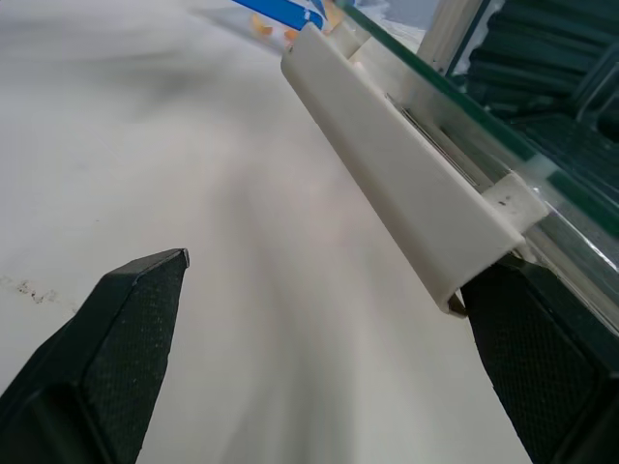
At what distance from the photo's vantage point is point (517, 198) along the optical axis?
3.24 inches

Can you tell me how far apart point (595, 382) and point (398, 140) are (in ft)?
0.205

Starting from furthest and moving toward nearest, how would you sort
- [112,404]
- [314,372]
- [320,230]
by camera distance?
[320,230] → [314,372] → [112,404]

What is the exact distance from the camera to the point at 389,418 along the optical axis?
150 millimetres

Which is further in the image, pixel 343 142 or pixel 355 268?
pixel 355 268

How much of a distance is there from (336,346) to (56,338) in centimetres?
12.6

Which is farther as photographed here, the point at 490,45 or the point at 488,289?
the point at 490,45

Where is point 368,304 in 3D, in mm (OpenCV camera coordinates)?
(32, 36, 190)

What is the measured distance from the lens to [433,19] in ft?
0.790

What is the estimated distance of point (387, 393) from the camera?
157 mm

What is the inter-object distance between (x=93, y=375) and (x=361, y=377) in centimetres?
12.4

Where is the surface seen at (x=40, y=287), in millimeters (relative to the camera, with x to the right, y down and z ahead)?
(-101, 22, 145)

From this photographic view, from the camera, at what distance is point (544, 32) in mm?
282

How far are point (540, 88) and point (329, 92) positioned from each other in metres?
0.292

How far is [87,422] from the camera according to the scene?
5.7cm

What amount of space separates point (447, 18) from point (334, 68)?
0.558 ft

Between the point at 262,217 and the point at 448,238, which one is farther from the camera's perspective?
the point at 262,217

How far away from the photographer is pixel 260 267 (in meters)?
0.189

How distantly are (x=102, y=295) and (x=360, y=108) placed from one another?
0.255 ft

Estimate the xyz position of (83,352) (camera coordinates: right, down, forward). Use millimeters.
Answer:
(-34, 18, 58)

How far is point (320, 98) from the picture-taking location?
11.7 centimetres

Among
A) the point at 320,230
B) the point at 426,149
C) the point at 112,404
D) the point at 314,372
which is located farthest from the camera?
the point at 320,230

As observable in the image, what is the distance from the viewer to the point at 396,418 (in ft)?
0.491
